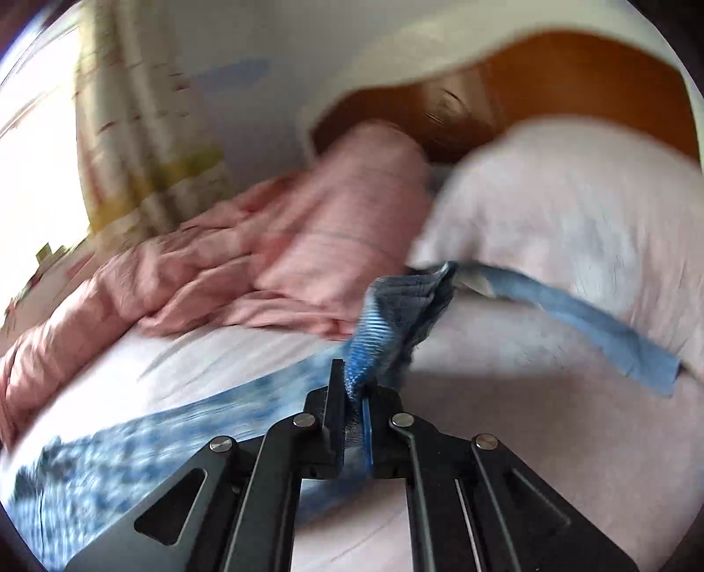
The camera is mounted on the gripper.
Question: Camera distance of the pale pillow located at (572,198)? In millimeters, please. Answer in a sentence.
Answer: The range from the camera to the pale pillow located at (572,198) is 145 millimeters.

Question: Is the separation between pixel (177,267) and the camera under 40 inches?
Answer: Yes

